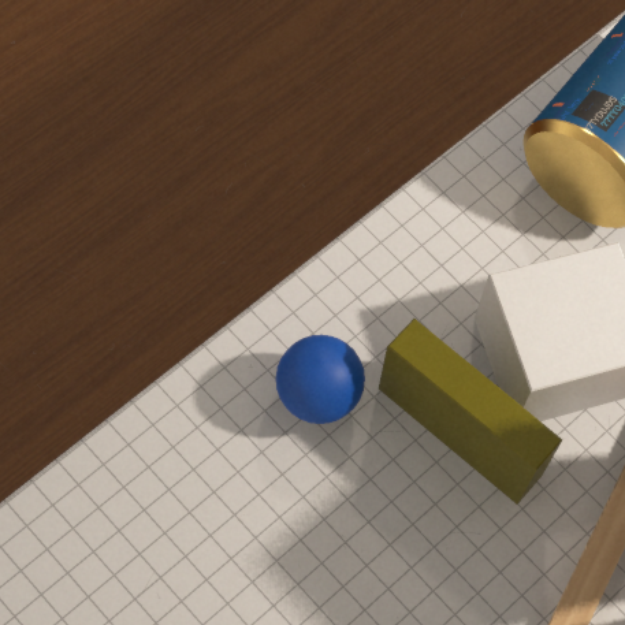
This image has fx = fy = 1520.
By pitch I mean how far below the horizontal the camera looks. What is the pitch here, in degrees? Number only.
67
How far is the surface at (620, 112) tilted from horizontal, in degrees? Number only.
0
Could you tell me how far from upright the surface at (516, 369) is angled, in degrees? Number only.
1
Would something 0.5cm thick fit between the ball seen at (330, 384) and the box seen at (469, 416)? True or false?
True.
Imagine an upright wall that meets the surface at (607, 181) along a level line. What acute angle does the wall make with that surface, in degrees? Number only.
0
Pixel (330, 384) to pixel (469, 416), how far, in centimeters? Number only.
6.8
